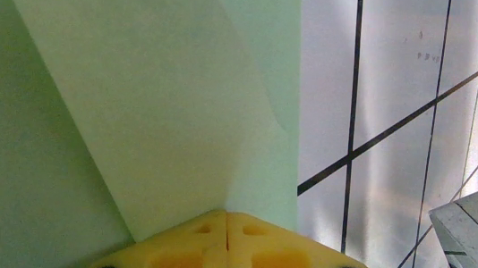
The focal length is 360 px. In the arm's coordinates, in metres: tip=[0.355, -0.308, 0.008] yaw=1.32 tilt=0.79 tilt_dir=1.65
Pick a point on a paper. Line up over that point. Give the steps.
Paper: at (156, 74)
Where the gripper would land: (219, 228)
Offset right in the image ≈ -0.018 m
Offset up in the image ≈ 0.043 m
Image right, in the arm's axes = (cos(yaw), sin(yaw)) = (cos(1.32), sin(1.32)) = (0.248, 0.969)
Image up, in the arm's axes = (-sin(yaw), cos(yaw)) = (-0.969, 0.248)
Move = offset right × image right + offset up × image up = -0.018 × (0.248, 0.969) + 0.043 × (-0.969, 0.248) = (-0.046, -0.007) m
Goal = tip + move = (0.355, -0.308) + (-0.046, -0.007) = (0.309, -0.315) m
Length of the move = √((-0.046)² + (-0.007)²) = 0.047 m
Already lined up (within 0.02 m)? 0.047 ≥ 0.02, so no
